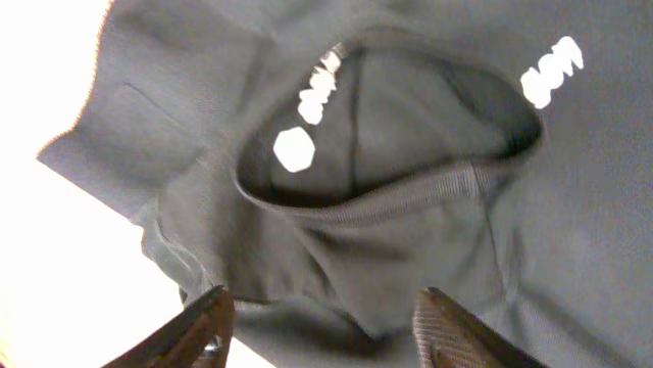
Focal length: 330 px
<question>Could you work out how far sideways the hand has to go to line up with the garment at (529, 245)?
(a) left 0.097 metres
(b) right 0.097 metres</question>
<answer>b</answer>
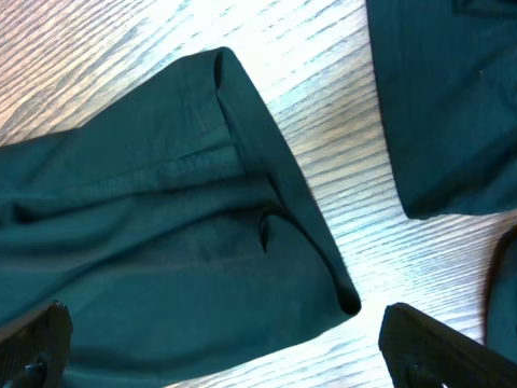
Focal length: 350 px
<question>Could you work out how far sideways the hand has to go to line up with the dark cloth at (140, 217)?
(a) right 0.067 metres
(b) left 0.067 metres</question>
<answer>b</answer>
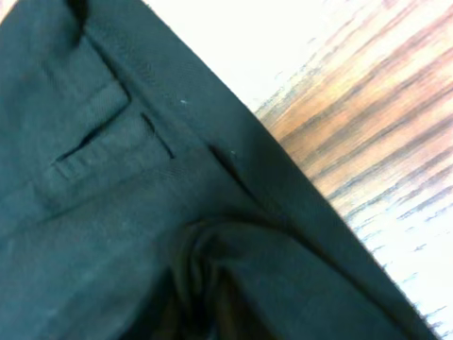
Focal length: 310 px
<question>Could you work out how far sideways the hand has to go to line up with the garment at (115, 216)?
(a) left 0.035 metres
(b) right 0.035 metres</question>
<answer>a</answer>
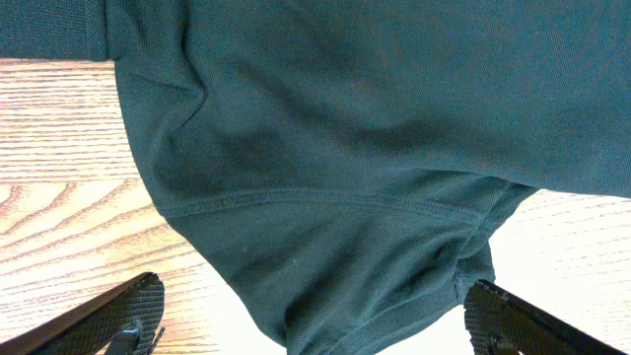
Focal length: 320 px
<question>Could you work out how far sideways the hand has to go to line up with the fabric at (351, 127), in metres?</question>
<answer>right 0.019 metres</answer>
